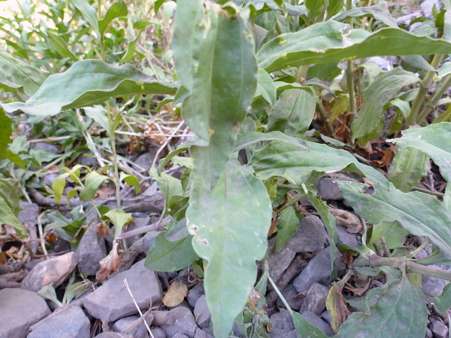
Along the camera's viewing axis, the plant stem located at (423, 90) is 30.6 cm out.
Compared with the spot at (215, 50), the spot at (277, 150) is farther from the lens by 7.2 cm.
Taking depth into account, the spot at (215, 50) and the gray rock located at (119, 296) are 20.6 cm apart.
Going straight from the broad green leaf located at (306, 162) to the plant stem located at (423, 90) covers 15.8 cm.
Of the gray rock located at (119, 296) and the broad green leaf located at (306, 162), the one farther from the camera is the gray rock.
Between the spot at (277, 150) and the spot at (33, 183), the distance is 31.4 cm.
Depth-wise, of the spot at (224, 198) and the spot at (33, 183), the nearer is the spot at (224, 198).
